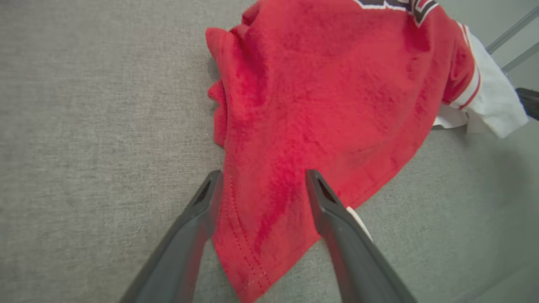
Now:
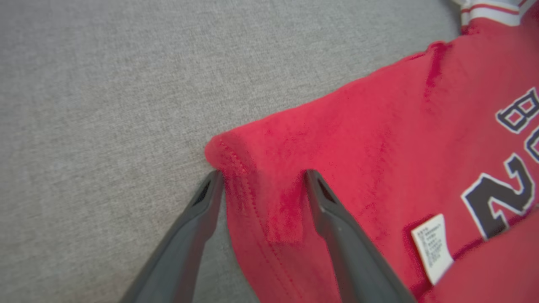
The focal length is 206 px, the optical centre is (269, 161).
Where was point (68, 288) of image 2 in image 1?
[69, 29]
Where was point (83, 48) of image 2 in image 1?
out of view
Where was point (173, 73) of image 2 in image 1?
out of view
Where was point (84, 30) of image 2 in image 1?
out of view
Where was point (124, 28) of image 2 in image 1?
out of view
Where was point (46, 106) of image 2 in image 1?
out of view
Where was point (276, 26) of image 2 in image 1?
out of view
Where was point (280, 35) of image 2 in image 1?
out of view
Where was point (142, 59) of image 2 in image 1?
out of view
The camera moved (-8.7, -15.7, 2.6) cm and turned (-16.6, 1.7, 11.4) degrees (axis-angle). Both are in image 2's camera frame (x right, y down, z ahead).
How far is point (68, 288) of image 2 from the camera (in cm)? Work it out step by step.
In image 1: (69, 29)
Lens distortion: too large to triangulate
Estimated depth ≈ 8.1 cm
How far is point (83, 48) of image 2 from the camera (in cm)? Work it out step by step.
In image 1: out of view, so can't triangulate
Estimated depth ≈ 10.9 cm
